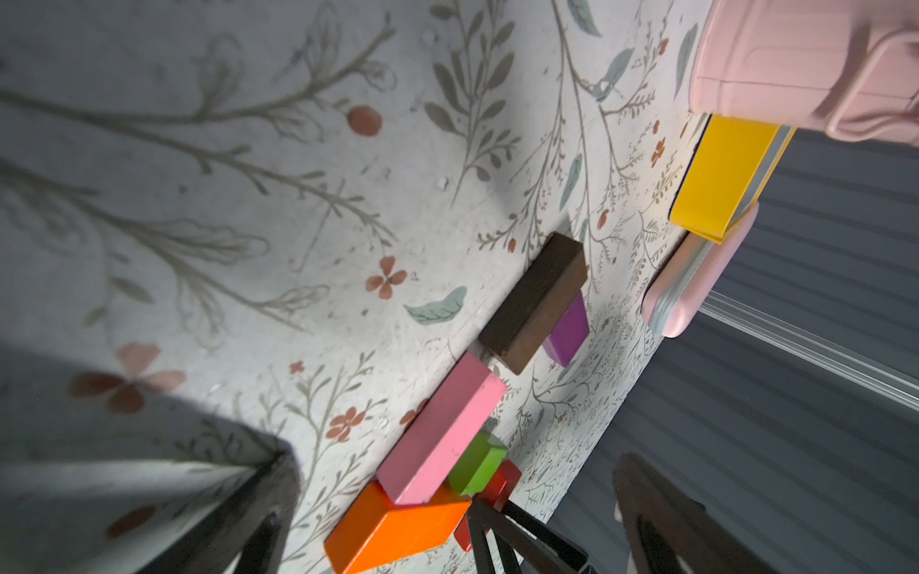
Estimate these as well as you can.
How close are the fingertips to the pink block at column 413, row 471, distance-wise? Answer in cm. Just the number.
4
How close are the fingertips to the purple block at column 569, row 333, distance-wise? Answer in cm. Just the number.
11
How close are the fingertips to the brown block at column 541, row 297, distance-wise? Answer in cm. Just the number.
7
How close are the fingertips to the green cube at column 474, row 471, distance-wise? Answer in cm. Just the number.
9
How close are the fingertips to the red block at column 505, row 479, distance-wise? Answer in cm. Just the number.
16
